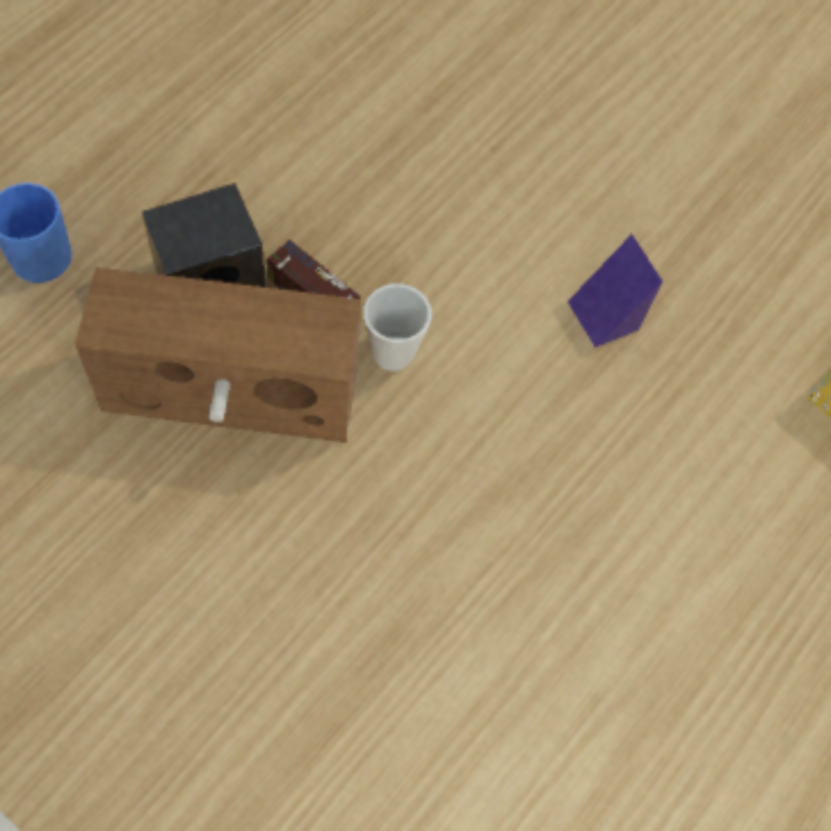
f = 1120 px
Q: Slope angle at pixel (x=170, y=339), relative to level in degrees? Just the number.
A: 0
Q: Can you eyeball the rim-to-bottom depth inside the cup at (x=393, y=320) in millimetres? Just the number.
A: 51
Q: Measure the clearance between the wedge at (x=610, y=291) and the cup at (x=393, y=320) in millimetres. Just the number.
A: 118
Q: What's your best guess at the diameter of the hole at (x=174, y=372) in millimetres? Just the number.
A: 26
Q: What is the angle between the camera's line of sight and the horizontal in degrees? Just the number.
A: 63
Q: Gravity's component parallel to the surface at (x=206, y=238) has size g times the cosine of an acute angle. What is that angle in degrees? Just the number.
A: 90
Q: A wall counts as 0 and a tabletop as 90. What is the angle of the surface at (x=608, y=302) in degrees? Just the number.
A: 29
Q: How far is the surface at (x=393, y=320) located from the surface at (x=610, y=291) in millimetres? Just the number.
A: 152
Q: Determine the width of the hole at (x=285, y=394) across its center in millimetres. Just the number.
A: 42
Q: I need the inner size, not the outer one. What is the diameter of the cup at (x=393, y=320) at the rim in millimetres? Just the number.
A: 41
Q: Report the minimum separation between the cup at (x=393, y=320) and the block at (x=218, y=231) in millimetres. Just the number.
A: 80
